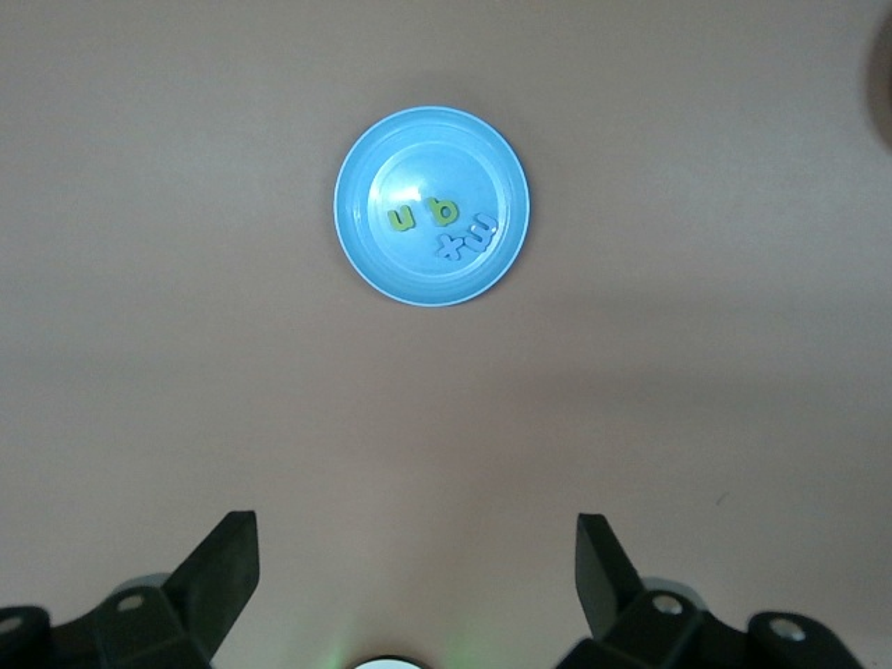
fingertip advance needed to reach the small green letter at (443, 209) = 42 cm
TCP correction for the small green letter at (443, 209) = right: 0 cm, then up: 16 cm
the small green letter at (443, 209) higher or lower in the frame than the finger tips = higher
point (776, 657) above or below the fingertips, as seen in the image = below
